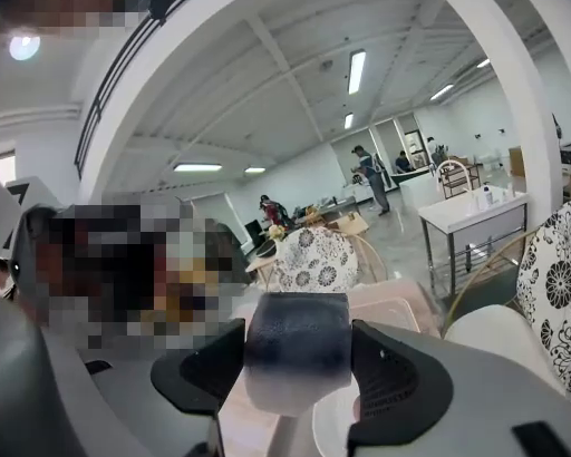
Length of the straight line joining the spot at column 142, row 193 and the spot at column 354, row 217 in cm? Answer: 422 cm
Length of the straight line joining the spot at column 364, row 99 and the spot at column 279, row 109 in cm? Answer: 232 cm
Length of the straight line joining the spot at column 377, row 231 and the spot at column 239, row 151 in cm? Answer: 357 cm
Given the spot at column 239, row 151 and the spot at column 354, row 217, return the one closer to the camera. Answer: the spot at column 354, row 217
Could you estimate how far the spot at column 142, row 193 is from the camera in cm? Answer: 312 cm
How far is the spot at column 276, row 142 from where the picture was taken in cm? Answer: 435 cm
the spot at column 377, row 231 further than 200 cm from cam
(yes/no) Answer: yes
